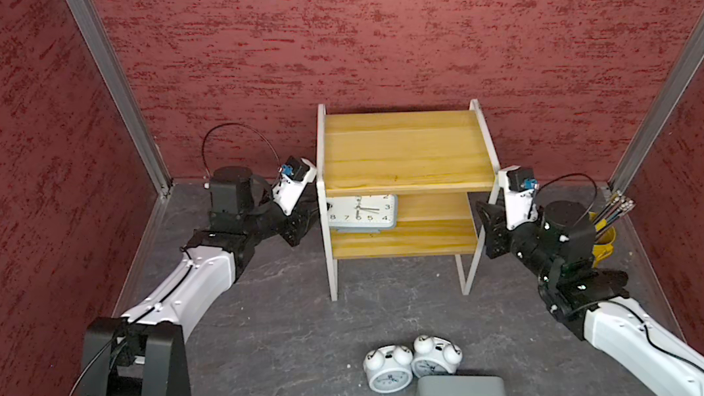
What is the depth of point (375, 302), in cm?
101.5
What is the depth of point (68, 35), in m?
0.89
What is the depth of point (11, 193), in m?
0.74
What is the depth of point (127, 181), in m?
1.10
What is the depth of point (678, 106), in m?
1.04
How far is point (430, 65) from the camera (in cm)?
100.6
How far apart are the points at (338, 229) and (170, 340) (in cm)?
48.5
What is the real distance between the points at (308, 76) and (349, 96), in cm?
10.1
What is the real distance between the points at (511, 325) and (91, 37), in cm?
101.5
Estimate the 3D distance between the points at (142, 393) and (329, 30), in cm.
74.5
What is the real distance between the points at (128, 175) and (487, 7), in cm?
86.9
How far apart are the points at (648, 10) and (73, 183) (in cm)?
115.3
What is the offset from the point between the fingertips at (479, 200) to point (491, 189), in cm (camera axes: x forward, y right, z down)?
-5.0, 0.8, -1.4
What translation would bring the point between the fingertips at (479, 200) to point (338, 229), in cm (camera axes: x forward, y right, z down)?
10.1, -24.9, 5.0
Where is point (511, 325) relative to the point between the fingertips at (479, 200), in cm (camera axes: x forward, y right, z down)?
16.0, 10.3, 24.8
